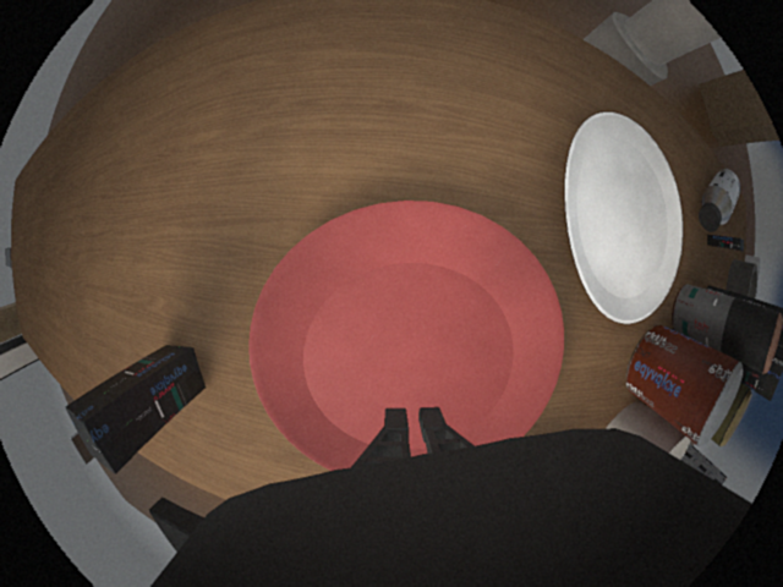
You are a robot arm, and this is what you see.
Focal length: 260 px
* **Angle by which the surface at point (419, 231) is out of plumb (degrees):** 68
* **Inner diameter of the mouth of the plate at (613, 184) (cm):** 16
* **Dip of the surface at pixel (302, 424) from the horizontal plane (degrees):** 22
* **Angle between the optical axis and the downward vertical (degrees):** 12
